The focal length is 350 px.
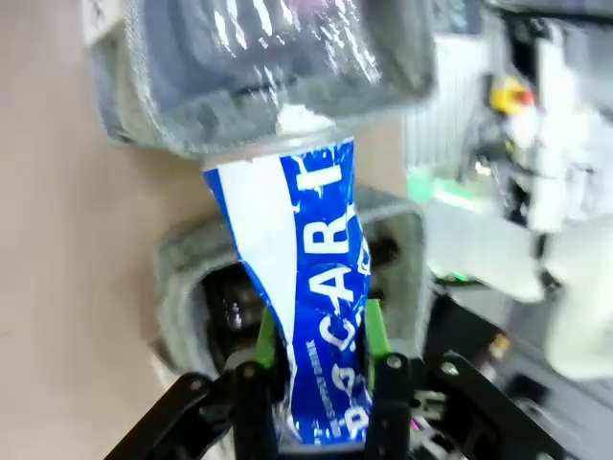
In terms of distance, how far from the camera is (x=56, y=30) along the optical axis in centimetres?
15.7

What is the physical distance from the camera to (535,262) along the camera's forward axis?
43.5 cm

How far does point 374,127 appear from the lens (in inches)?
13.33

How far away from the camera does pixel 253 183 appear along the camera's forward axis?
9.5 centimetres

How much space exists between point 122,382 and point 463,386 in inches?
11.50

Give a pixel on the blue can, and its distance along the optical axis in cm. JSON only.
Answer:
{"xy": [306, 307], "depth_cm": 10.7}

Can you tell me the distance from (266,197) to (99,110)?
18.0cm

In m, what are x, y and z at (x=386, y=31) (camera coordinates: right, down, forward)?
(0.066, -0.170, 0.250)

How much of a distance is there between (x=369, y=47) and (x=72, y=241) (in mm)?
288

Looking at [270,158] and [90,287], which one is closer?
[270,158]

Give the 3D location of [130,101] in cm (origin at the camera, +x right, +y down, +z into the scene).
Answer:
(-9.2, -7.0, 15.5)

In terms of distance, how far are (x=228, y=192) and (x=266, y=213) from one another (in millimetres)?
12

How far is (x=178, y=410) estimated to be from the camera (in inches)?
3.47

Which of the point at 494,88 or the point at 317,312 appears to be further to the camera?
the point at 494,88

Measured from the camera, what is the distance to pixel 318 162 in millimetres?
95

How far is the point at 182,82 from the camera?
8.47 inches

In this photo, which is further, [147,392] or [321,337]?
[147,392]

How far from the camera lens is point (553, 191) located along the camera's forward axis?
2.425 ft
